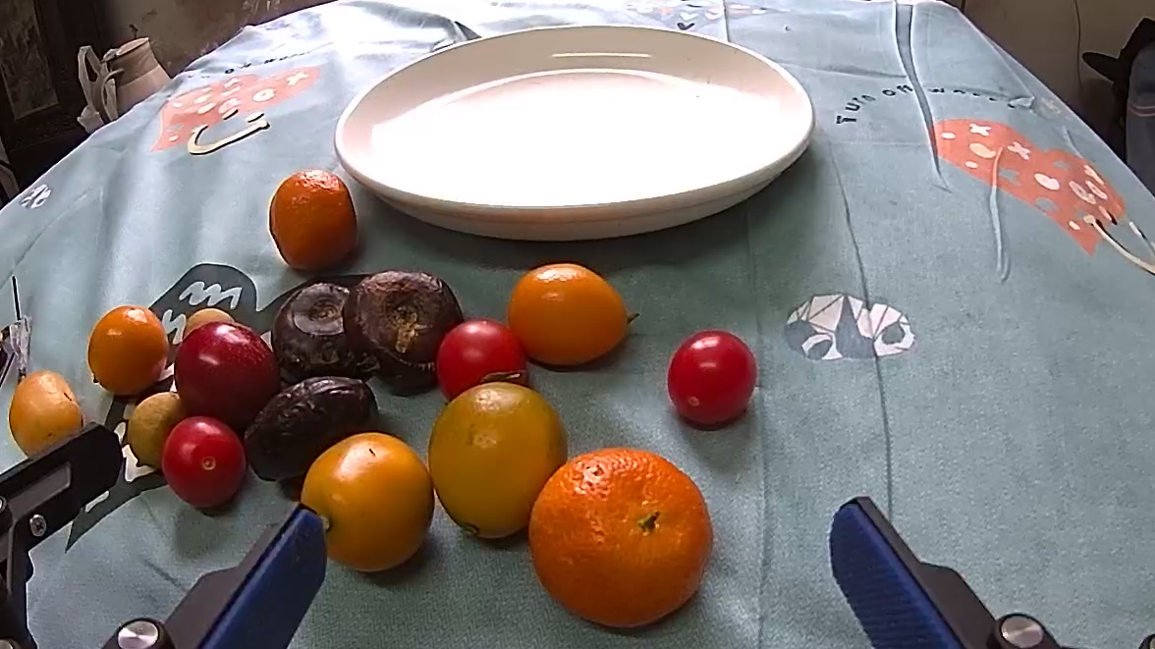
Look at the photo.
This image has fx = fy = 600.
If the image were flipped horizontally, which would be further left, the cherry tomato located at column 205, row 457 or the red tomato located at column 713, row 372?
The red tomato.
A tight bounding box around the red tomato located at column 713, row 372 must grow to also include the cherry tomato located at column 205, row 457. Which side edge has to be pushed outward, the right or left one?
Left.
